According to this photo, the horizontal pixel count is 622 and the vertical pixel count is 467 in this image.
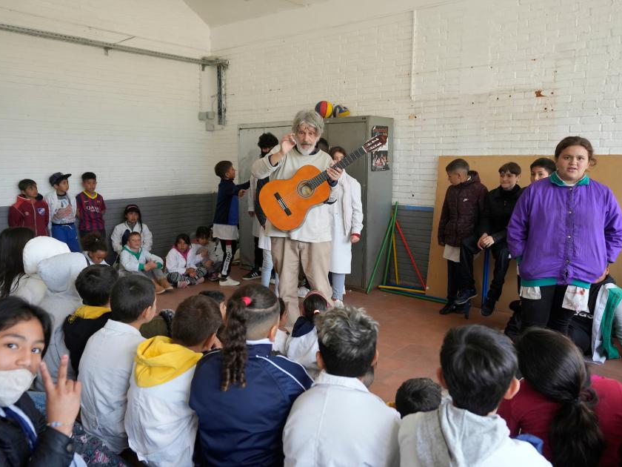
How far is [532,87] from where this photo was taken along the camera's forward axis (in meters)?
4.83

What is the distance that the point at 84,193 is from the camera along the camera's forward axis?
6160 mm

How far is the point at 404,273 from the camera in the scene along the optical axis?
5.86m

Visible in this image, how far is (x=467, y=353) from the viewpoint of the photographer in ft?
4.37

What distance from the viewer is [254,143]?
656 centimetres

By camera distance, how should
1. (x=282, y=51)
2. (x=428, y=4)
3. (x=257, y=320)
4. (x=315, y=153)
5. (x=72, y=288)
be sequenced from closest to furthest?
(x=257, y=320), (x=72, y=288), (x=315, y=153), (x=428, y=4), (x=282, y=51)

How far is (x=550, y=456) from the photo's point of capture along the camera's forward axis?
5.26 feet

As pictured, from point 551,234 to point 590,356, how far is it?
4.73ft

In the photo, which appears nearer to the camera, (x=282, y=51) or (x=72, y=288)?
(x=72, y=288)

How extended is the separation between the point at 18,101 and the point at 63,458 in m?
5.63

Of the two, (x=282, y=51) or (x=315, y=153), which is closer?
(x=315, y=153)

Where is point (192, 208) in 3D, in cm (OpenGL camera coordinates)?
(-183, 38, -761)

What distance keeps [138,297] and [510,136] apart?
163 inches

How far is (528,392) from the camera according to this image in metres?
1.66

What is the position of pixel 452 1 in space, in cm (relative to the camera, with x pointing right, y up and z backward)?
(146, 240, -516)

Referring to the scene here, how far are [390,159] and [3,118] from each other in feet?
14.7

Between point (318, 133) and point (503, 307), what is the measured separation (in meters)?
2.78

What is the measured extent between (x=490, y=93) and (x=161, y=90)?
451 centimetres

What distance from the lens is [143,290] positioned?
86.1 inches

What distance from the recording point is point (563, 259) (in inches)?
115

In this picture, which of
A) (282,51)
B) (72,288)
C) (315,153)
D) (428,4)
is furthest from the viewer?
(282,51)

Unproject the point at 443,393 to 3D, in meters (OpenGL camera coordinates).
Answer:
(0.55, -0.66, -2.06)

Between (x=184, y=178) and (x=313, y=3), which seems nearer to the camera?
(x=313, y=3)
